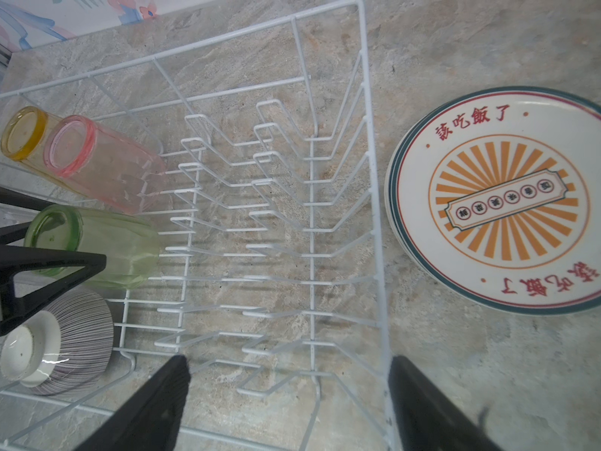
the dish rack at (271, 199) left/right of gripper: left
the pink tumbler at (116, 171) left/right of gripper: left
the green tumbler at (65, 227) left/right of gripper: left
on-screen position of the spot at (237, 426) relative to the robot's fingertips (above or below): below
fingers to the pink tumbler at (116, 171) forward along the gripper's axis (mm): 207
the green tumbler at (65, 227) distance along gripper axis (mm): 145
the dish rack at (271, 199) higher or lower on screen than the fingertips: higher
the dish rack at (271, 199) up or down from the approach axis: down
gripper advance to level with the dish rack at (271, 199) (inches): 8.9
